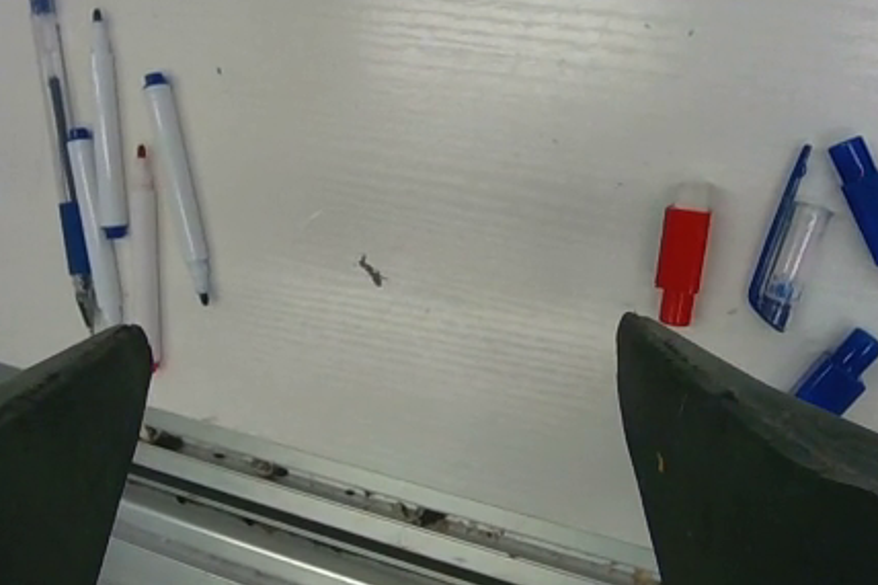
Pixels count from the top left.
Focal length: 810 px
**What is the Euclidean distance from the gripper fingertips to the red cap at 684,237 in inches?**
4.3

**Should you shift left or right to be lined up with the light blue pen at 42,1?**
left

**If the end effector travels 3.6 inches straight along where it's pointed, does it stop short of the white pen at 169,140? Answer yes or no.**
yes

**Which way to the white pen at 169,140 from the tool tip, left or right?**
left

